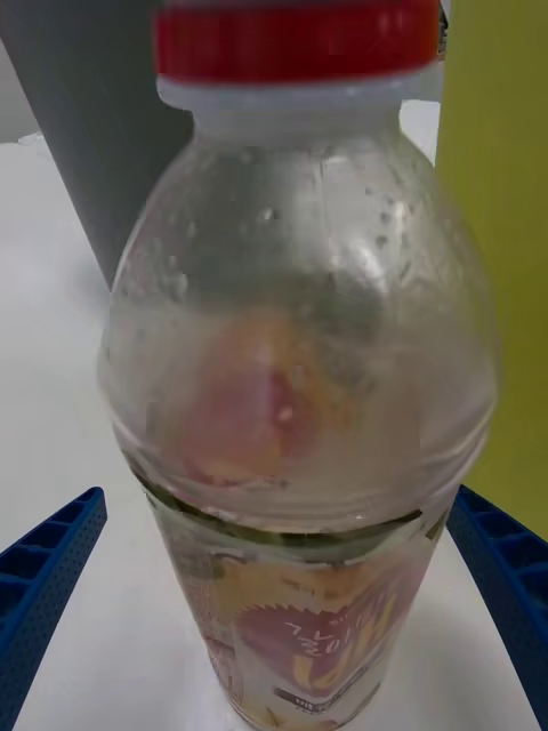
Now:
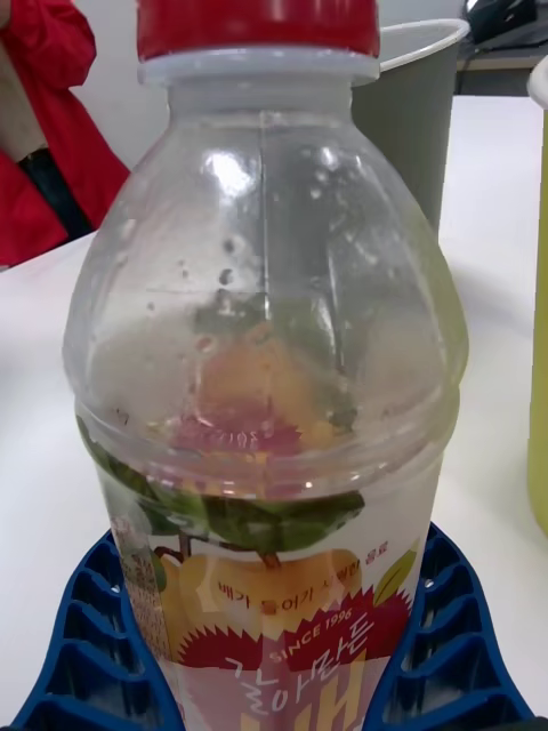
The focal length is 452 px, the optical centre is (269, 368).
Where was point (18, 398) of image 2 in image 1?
out of view
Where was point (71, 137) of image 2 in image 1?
out of view
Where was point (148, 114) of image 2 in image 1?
out of view
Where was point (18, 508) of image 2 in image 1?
out of view
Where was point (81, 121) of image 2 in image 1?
out of view
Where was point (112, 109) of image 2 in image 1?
out of view
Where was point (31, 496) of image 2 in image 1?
out of view
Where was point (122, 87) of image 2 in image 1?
out of view
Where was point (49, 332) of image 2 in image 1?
out of view
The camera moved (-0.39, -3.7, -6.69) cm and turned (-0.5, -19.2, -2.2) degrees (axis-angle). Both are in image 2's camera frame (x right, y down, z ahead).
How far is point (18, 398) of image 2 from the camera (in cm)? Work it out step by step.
Match in image 1: out of view, so can't triangulate
Depth by eye ≈ 47.3 cm
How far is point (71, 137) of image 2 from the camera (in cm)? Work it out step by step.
Match in image 1: out of view, so can't triangulate
Depth by eye ≈ 100.3 cm
